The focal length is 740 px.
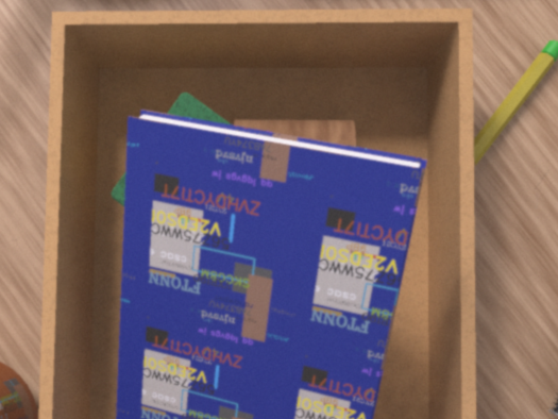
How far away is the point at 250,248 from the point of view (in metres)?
0.311

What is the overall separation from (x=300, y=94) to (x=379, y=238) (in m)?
0.154

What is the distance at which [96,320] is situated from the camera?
1.351ft

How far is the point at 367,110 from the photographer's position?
1.396ft

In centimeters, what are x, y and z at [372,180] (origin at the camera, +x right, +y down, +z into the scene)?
(3.6, -1.1, 28.9)

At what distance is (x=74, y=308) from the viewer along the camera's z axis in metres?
0.375

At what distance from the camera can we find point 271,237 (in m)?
0.307

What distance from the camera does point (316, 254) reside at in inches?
12.01

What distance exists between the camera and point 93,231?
412 millimetres

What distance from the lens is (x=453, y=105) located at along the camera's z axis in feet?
1.196

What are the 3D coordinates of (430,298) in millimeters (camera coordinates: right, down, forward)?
(82, 48, 408)

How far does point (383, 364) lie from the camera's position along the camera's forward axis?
31.5 cm

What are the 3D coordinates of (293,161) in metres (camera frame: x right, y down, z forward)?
(0.006, -0.019, 0.294)
